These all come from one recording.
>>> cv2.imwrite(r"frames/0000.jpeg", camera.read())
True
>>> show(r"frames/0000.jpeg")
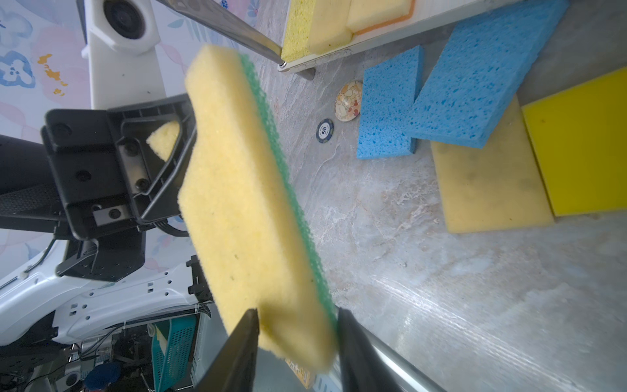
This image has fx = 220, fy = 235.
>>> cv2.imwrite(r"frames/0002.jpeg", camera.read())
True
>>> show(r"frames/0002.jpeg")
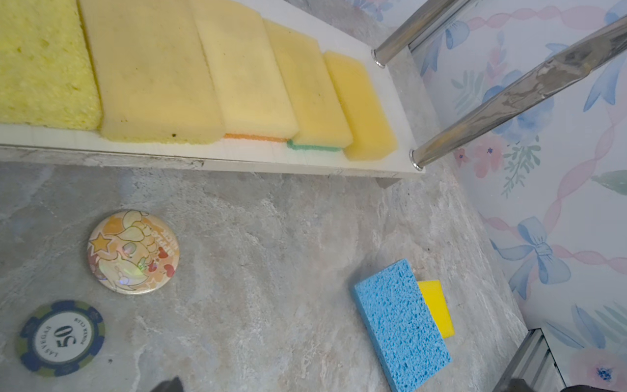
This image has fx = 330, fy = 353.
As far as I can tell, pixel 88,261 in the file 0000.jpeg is 222 mm from the camera.
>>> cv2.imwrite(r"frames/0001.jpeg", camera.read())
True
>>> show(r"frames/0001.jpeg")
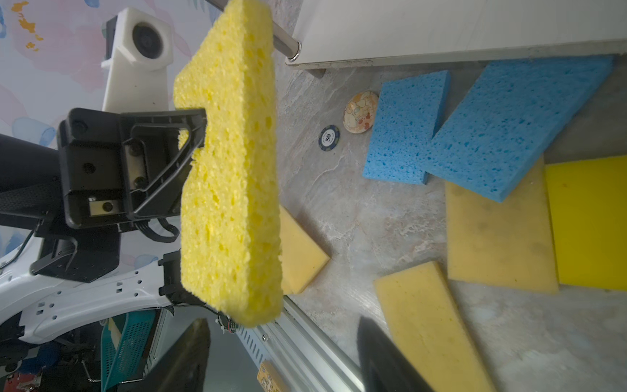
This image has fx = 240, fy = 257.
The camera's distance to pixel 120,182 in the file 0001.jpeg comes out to 147 mm.
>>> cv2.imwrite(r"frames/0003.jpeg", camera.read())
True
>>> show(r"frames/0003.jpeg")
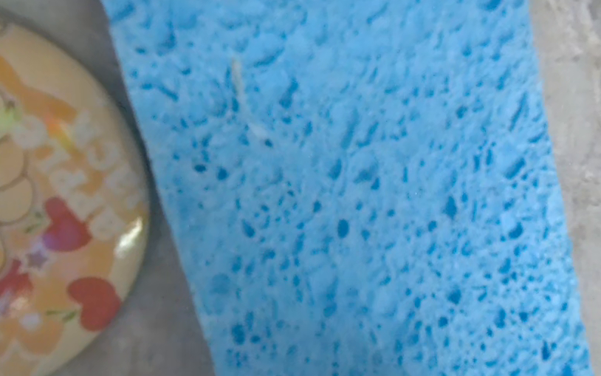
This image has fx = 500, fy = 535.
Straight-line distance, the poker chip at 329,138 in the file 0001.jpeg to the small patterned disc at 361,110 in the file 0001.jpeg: 64 mm.
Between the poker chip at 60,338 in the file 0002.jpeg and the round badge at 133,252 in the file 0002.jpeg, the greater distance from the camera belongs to the round badge.
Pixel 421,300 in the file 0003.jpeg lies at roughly 95 mm from the camera.
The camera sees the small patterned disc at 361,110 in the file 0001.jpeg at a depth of 356 mm.
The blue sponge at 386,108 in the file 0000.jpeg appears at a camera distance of 283 mm.
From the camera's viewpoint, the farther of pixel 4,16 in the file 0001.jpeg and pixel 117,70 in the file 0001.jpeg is pixel 4,16 in the file 0001.jpeg.
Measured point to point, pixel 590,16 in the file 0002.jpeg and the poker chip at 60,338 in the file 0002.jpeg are 907 mm apart.
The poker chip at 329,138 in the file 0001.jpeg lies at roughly 395 mm from the camera.
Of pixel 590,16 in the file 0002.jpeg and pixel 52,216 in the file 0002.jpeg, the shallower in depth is pixel 52,216 in the file 0002.jpeg.
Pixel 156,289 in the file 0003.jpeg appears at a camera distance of 95 mm.
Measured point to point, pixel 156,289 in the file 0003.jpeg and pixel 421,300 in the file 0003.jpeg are 50 mm apart.
